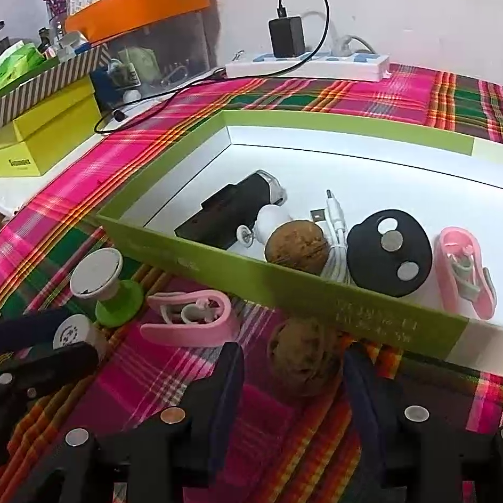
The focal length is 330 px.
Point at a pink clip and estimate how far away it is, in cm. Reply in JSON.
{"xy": [208, 327], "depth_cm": 13.6}
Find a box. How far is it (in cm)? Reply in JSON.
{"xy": [445, 178], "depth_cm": 20.9}
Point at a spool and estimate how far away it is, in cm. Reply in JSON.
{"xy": [96, 274], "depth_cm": 14.8}
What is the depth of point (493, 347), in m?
0.105
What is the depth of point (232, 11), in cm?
48.4
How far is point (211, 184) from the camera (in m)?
0.240
